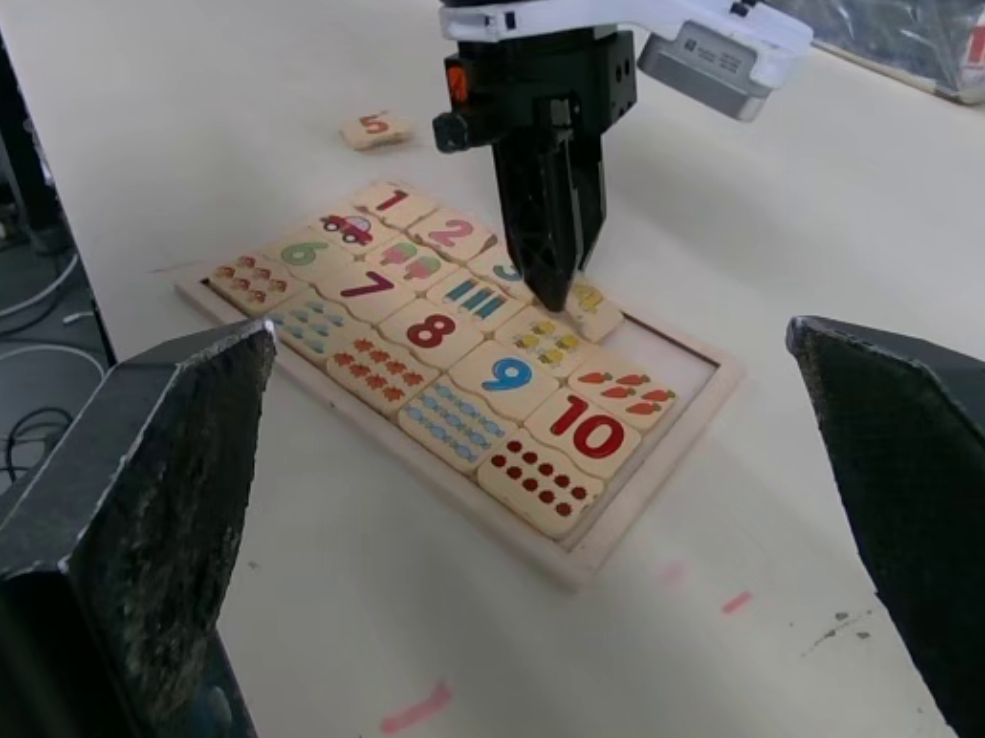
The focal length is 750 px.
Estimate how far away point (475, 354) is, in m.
0.291
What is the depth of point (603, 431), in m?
0.267
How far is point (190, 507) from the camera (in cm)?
7.3
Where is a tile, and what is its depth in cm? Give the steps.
Location: (446, 415)
Edge pixels: (417, 397), (491, 451)
Span in the image = √((491 - 417)² + (451 - 397)²) = 92 px
True span ≈ 3.4 cm
Depth = focal length · true span / span in the image = 750 · 3.4 / 92 = 27.7 cm
